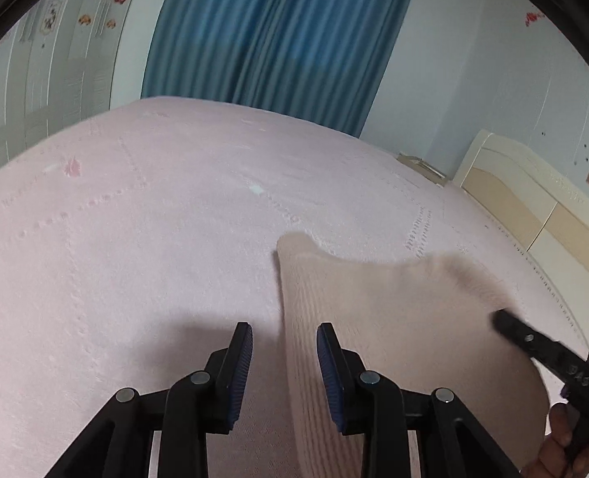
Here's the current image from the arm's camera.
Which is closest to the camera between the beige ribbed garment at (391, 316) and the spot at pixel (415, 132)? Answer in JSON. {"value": "beige ribbed garment at (391, 316)"}
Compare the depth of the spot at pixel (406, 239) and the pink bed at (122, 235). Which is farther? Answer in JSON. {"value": "spot at pixel (406, 239)"}
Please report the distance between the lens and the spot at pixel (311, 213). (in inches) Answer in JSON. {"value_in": 17.4}
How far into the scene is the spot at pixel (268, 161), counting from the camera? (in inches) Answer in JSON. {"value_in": 23.5}
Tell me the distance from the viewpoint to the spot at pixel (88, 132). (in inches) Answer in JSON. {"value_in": 20.7}
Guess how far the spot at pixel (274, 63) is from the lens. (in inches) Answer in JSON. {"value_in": 62.5}
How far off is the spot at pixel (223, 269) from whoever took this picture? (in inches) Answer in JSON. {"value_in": 10.6}
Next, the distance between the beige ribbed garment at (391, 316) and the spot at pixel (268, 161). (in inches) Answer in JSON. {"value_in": 18.3}
